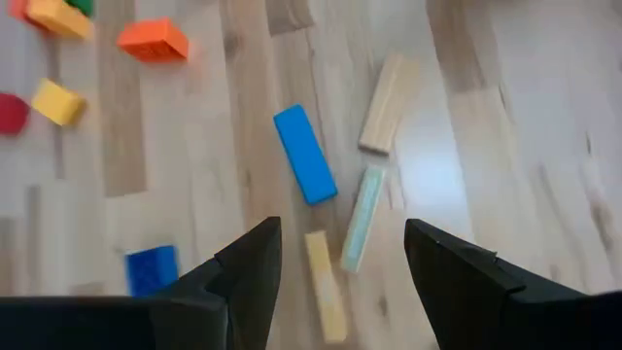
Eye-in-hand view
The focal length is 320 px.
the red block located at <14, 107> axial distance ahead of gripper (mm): 212
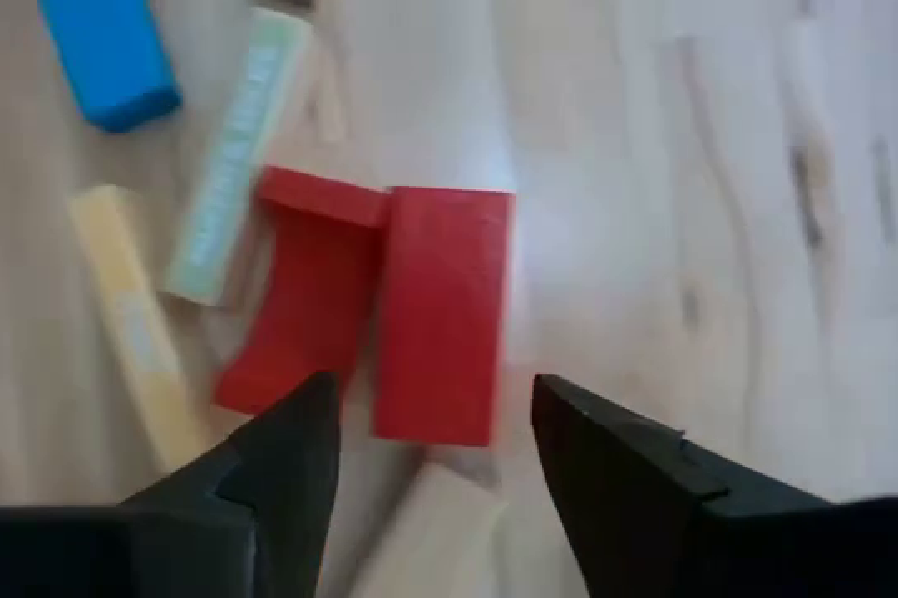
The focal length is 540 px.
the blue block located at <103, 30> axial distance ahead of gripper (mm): 72
